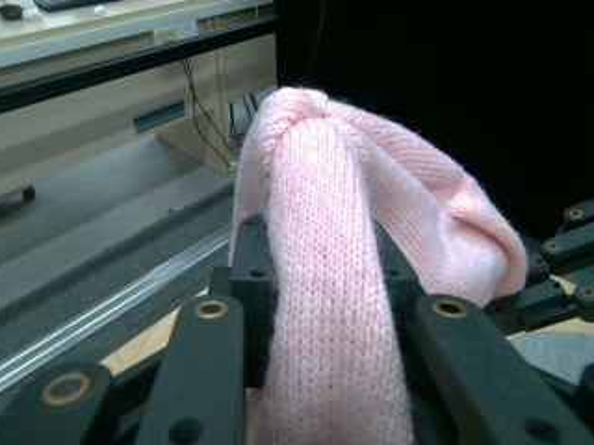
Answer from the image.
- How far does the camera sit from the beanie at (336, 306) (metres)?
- About 0.077 m.
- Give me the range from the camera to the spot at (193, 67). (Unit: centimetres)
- About 143.8 cm.
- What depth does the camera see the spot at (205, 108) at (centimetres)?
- About 156.8 cm.
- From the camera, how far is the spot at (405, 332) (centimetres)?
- About 8.3 cm.
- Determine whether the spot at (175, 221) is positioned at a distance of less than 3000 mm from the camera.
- Yes.
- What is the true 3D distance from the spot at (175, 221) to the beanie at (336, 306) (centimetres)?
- About 152.5 cm.
